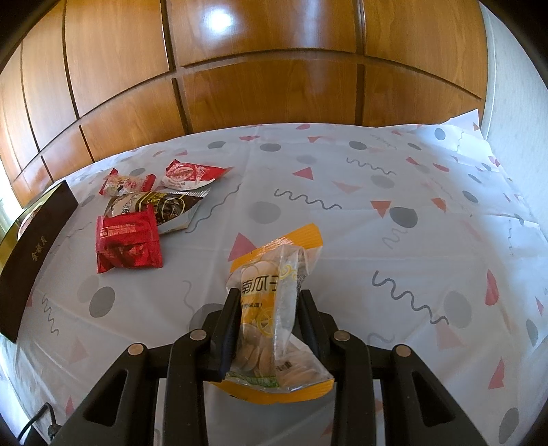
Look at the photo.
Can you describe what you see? A black gripper is around an orange and white wrapped package on a patterned table covering, with more wrapped packets and a dark box to the left and wooden panels behind.
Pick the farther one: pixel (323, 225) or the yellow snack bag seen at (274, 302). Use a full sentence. When pixel (323, 225) and the yellow snack bag seen at (274, 302) are compared by camera distance, the farther is pixel (323, 225).
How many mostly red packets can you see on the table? Three red packets
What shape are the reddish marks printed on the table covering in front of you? The reddish marks are triangles.
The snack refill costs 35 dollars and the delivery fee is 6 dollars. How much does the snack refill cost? The snack refill costs 35 dollars.
